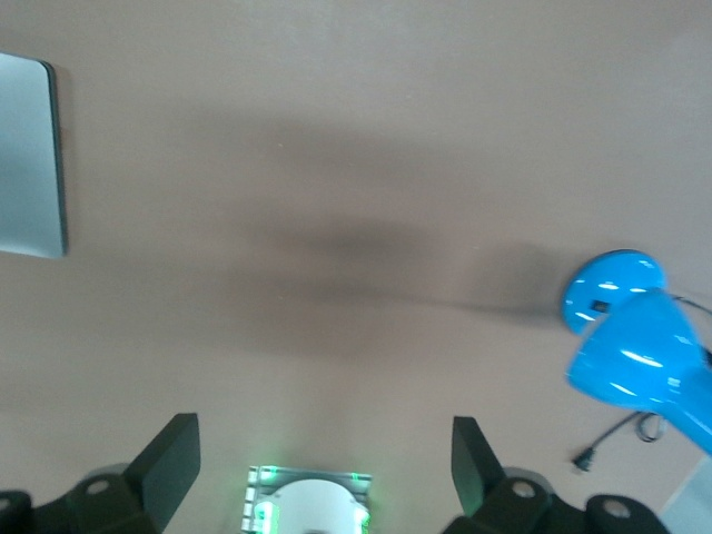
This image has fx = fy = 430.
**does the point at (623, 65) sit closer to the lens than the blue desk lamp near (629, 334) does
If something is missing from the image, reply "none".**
No

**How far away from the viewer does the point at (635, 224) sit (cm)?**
54.3 cm

